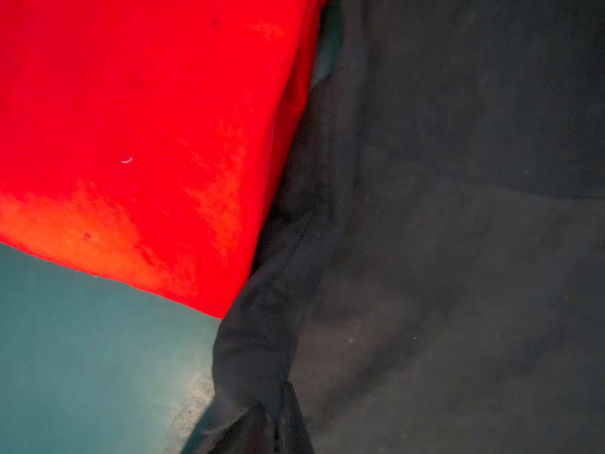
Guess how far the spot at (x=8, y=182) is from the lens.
about 8.8 centimeters
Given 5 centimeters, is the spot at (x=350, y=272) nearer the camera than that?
no
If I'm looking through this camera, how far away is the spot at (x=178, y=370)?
about 12.7 centimeters
